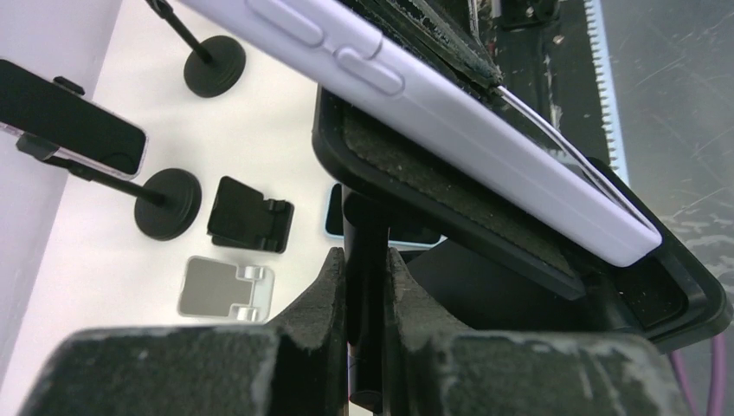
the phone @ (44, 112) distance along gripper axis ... 9.2 inches.
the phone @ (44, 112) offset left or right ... 12.8 inches to the left.
